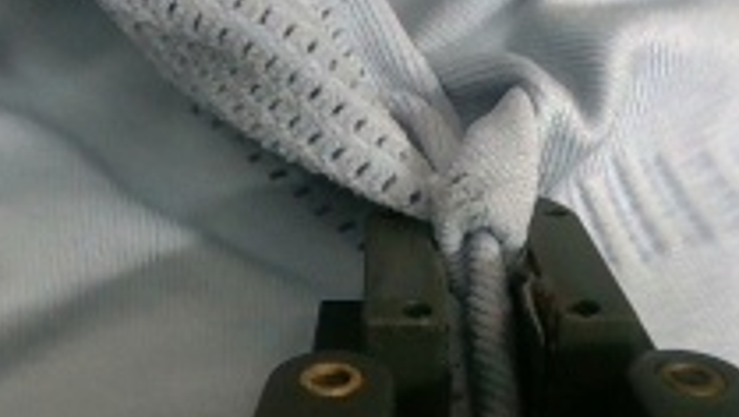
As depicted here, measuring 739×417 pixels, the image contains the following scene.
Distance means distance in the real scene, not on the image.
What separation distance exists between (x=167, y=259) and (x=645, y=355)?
0.069 meters

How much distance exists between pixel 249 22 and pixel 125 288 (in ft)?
0.142

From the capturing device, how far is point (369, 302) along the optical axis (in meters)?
0.080

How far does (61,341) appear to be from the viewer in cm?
10.7

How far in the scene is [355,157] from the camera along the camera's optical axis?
0.097 metres

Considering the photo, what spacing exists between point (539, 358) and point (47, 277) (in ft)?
0.232

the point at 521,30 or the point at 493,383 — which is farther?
the point at 521,30

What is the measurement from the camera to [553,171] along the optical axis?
100 millimetres

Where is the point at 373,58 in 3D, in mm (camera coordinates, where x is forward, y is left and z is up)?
(108, -1, 21)

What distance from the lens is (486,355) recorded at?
0.276 feet

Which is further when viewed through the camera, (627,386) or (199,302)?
(199,302)

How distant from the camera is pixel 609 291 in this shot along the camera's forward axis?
80 mm

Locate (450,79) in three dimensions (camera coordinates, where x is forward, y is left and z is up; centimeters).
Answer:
(10.6, -1.1, 1.8)

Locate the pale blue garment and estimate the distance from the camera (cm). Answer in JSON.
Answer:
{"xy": [634, 40], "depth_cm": 9.9}

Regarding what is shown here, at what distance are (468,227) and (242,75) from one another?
0.108 ft

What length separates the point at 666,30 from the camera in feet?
0.331

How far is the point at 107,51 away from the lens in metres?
0.113

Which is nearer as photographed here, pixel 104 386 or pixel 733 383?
pixel 733 383
